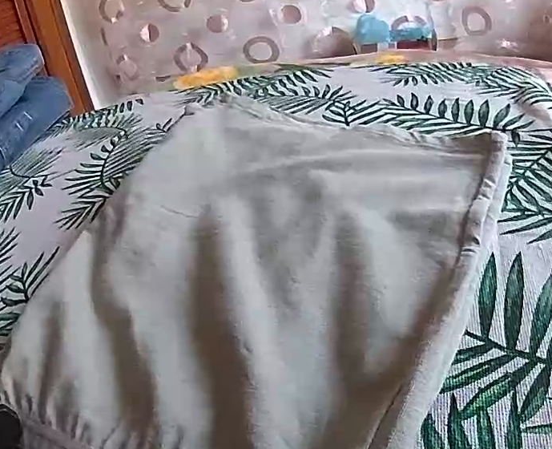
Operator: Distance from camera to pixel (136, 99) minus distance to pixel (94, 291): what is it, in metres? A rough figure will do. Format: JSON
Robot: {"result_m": 0.32}
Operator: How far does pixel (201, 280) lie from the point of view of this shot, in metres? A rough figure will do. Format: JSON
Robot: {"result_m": 0.21}
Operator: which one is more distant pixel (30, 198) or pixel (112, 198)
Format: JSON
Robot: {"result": "pixel (30, 198)"}
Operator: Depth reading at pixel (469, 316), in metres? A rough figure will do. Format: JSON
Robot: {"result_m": 0.17}
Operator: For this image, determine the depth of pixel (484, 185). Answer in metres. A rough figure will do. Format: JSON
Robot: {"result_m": 0.24}
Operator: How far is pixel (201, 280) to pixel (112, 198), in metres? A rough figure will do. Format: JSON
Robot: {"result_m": 0.11}
